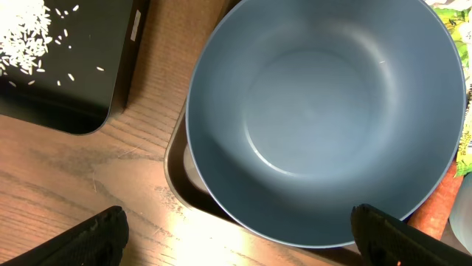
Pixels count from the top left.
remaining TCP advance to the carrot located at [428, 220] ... 8.9cm
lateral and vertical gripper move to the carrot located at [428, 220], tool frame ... Right: 17.5cm, down: 9.3cm
